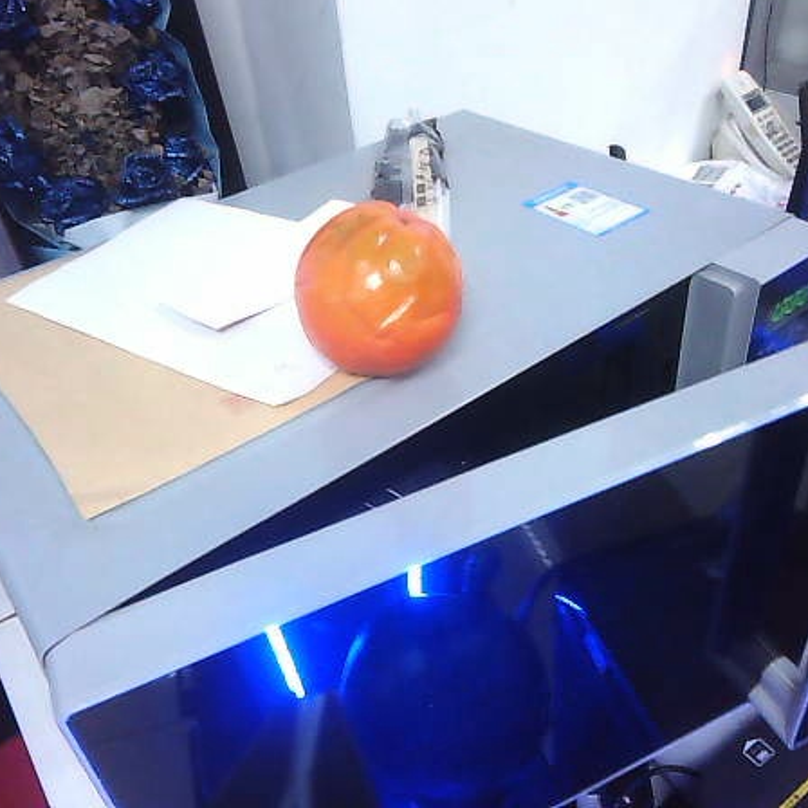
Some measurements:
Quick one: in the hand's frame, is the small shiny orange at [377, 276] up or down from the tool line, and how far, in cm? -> 5.0 cm down.
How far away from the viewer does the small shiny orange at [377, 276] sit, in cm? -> 34.3 cm.
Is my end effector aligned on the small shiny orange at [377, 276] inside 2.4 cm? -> Nope.
